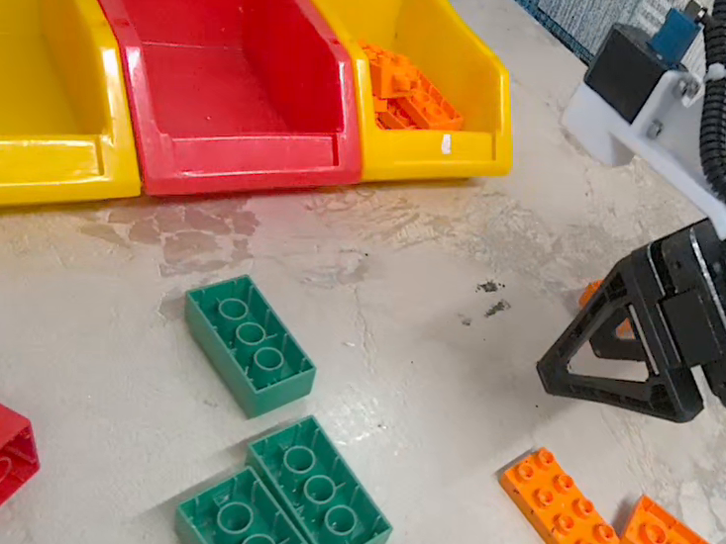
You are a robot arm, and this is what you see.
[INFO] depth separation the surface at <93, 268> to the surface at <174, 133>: 81 millimeters
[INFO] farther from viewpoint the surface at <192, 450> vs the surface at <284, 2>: The surface at <284, 2>
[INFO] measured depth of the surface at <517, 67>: 682 millimeters
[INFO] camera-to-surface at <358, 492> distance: 296 millimeters
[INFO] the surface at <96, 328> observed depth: 359 millimeters
